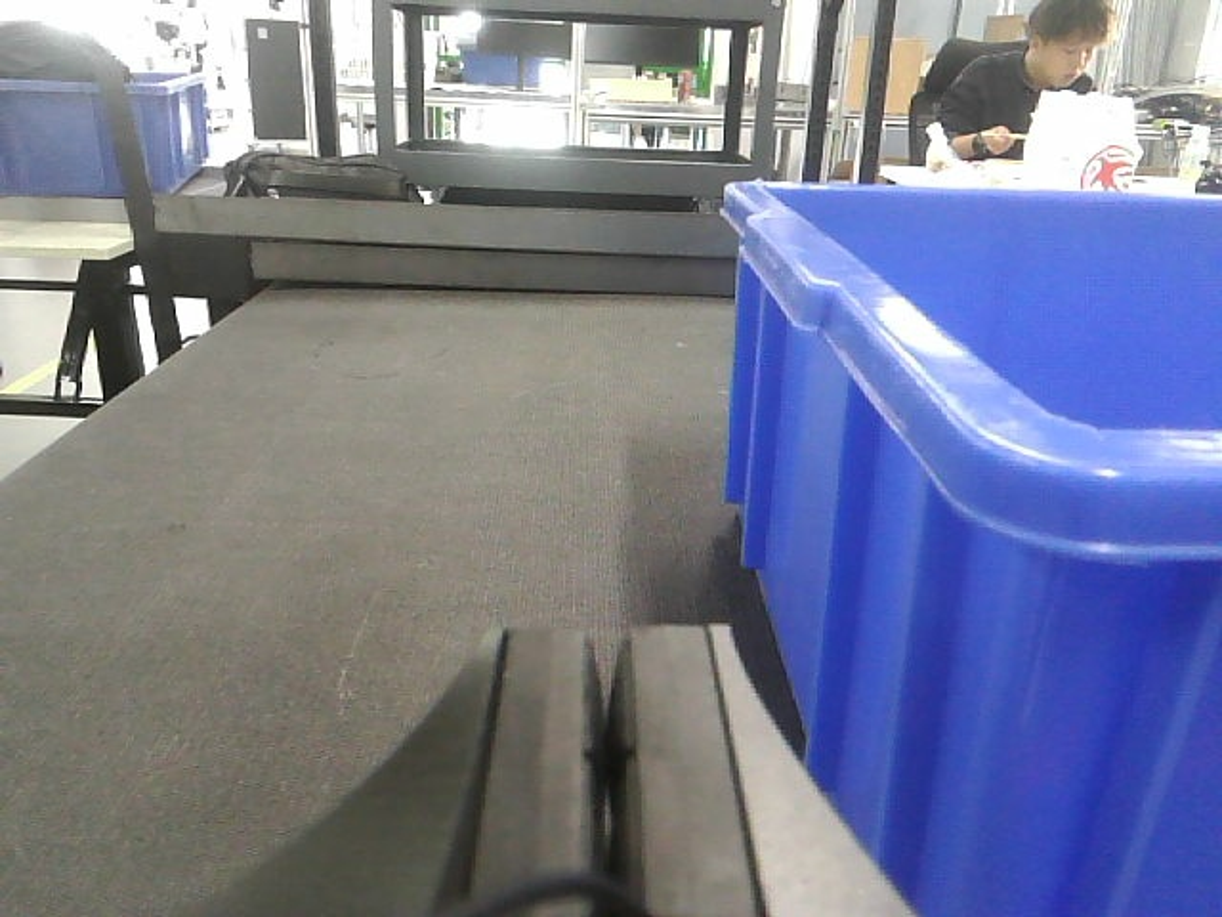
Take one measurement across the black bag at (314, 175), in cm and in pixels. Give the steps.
True size ~ 24.4 cm
Edges: (224, 173), (405, 178)
Apparent size = sqrt((405 - 224)**2 + (178 - 173)**2) = 181 px
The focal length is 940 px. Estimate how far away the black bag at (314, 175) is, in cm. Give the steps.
Depth = focal length * true size / apparent size = 940 * 24.4 / 181 = 126.7 cm
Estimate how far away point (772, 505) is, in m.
0.388
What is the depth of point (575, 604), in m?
0.426
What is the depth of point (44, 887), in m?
0.280
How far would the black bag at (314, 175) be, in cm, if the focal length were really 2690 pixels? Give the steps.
Depth = focal length * true size / apparent size = 2690 * 24.4 / 181 = 362.6 cm
